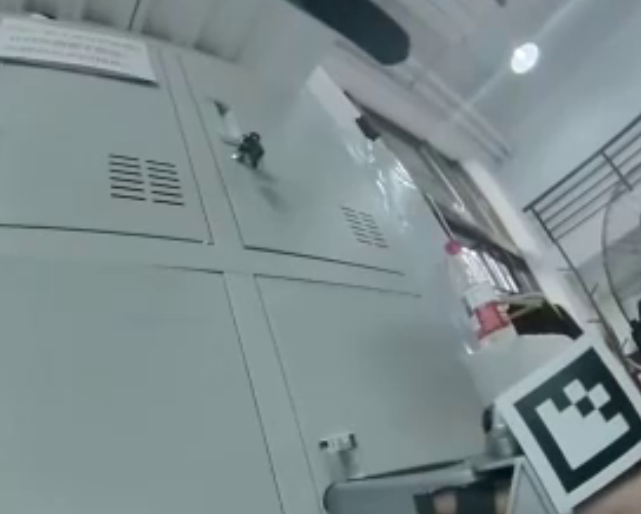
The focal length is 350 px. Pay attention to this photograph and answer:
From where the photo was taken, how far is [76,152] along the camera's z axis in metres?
0.27

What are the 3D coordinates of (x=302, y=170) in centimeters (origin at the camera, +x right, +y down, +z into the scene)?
(-2.1, -11.4, 48.8)

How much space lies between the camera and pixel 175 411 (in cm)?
18.4

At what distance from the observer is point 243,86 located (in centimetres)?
57.5

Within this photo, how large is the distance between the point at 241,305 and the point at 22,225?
17.4cm

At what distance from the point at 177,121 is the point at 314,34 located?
130.5 cm

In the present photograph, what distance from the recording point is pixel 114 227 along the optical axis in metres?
0.24

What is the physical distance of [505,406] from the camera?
172 millimetres

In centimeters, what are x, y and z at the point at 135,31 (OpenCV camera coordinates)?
(-69.4, -99.6, 132.4)

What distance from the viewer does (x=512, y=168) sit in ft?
19.74

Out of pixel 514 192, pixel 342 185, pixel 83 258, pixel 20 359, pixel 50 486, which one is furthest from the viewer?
pixel 514 192

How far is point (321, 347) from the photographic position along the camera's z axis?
0.30m

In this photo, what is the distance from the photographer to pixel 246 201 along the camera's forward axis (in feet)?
1.21

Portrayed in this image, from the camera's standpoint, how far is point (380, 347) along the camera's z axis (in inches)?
14.00

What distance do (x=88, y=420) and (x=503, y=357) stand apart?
495 mm

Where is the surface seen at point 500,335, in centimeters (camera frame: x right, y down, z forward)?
(31.9, 12.2, 61.4)

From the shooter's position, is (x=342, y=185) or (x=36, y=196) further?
(x=342, y=185)

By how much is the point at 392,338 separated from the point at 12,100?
1.496 ft

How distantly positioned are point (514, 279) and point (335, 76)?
3033mm

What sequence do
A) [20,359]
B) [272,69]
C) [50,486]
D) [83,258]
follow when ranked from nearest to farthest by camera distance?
[50,486] → [20,359] → [83,258] → [272,69]

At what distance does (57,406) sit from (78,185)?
0.18m

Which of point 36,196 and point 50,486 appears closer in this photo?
point 50,486

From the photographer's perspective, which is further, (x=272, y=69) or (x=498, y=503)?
(x=272, y=69)
